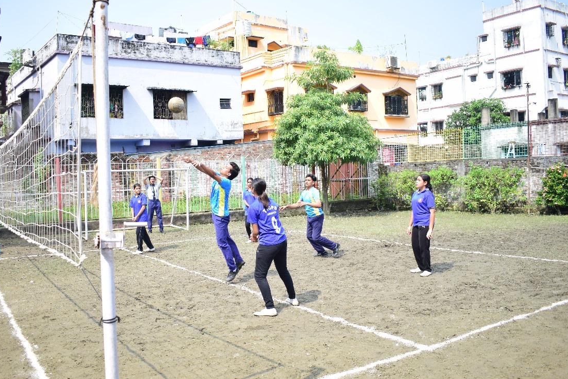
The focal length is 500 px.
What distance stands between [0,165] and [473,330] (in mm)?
10251

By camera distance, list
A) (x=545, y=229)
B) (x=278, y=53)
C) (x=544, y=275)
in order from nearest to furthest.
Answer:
(x=544, y=275), (x=545, y=229), (x=278, y=53)

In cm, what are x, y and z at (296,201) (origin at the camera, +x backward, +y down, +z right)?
(-2071, 48, 50)

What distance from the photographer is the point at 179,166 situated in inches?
750

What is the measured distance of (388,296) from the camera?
23.4 feet

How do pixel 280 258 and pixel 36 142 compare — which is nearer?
pixel 280 258

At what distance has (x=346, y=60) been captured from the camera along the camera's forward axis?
97.9 feet

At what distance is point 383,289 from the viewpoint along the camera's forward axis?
7.56 m

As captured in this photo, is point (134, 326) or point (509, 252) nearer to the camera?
point (134, 326)

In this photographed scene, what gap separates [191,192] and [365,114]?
15.2 meters

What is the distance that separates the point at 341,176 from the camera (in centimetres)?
2201

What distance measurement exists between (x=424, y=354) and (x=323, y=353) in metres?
0.98

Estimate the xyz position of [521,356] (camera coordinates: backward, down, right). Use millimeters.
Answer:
(-4799, 1576, 2233)

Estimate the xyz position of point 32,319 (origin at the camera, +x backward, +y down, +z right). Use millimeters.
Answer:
(-6366, 1681, -3245)

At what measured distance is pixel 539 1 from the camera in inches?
1399

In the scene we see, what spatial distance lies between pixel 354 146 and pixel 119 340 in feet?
44.7

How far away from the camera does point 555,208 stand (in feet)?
57.8

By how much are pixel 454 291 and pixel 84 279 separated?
6.21 m

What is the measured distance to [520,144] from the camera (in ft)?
66.1

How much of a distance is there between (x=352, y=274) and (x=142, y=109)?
18.6m

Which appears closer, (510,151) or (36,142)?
(36,142)

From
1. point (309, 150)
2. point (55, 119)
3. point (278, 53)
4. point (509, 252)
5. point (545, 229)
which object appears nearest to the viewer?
point (55, 119)

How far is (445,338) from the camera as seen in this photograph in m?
5.35
